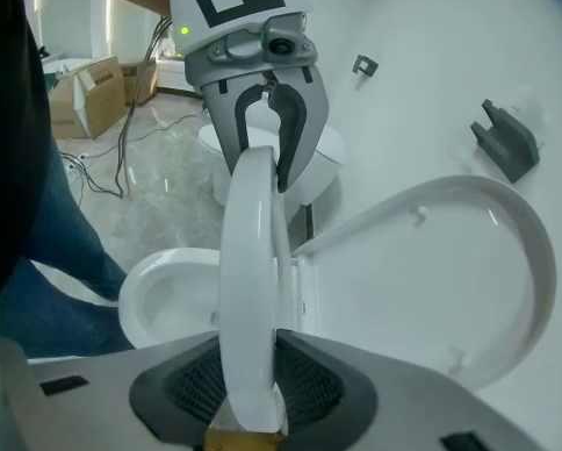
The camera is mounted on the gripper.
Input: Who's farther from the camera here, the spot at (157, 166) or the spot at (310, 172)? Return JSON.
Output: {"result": "spot at (157, 166)"}
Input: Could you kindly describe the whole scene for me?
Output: Two grippers, one at the top and one at the bottom, hold a glossy white curved piece upright near a toilet. A large rounded white lid is on the right, while a person in blue jeans is on the left. Cardboard boxes and dark cables can be seen in the background.
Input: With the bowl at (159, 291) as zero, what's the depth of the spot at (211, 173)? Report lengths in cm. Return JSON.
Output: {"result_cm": 78.3}
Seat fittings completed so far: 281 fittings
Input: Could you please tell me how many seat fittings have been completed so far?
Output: So far, 281 seat fittings have been completed.
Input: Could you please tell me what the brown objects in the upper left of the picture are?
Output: They are cardboard boxes.
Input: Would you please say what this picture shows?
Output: A white, curved piece that looks like a toilet seat is held between two grippers, with a toilet bowl and a large white lid nearby.
